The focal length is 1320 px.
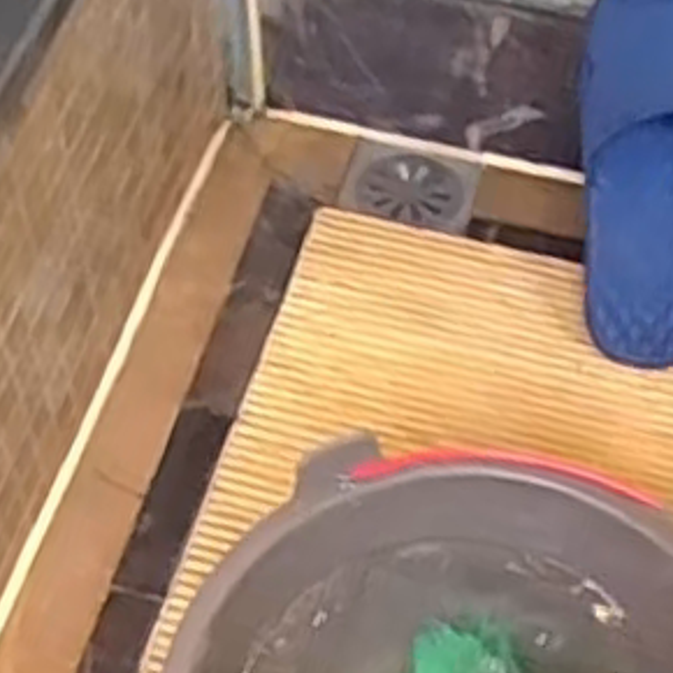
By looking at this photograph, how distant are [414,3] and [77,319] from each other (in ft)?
1.10

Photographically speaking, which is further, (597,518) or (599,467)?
(599,467)

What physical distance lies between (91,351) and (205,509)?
0.412 feet

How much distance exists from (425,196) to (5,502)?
432mm

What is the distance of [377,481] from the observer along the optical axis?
25.35 inches

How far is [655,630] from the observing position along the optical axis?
67.0 cm

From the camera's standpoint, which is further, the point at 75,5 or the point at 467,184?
the point at 467,184

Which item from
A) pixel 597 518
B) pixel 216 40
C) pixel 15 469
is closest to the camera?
pixel 597 518

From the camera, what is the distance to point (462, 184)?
1049mm

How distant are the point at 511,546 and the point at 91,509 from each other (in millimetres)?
304

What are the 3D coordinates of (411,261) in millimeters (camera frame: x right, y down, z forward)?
(55, -54, 970)

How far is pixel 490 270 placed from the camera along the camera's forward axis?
3.175 ft

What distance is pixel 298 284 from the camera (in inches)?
37.67

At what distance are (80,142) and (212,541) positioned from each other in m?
0.26

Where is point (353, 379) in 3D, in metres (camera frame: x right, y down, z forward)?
(0.012, 0.030, 0.907)

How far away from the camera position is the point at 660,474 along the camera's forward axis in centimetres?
87.4

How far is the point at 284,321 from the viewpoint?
937 millimetres

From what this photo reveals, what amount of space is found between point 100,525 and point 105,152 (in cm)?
23.5

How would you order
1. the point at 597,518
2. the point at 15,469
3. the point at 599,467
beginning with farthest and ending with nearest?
the point at 599,467
the point at 15,469
the point at 597,518

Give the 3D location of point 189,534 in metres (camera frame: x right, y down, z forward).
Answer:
(-0.095, 0.128, 0.843)

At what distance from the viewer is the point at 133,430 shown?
0.89 meters

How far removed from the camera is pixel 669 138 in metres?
0.90

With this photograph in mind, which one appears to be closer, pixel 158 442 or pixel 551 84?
pixel 158 442
